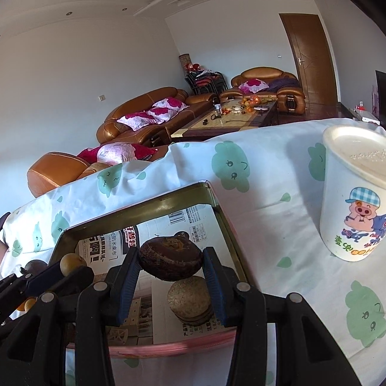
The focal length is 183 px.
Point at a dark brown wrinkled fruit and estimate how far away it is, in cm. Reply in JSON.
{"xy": [171, 260], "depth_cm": 10.3}
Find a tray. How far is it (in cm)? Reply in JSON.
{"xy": [138, 214], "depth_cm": 21.3}
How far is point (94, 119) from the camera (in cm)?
233.2
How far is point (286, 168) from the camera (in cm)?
17.7
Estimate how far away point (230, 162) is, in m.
0.204
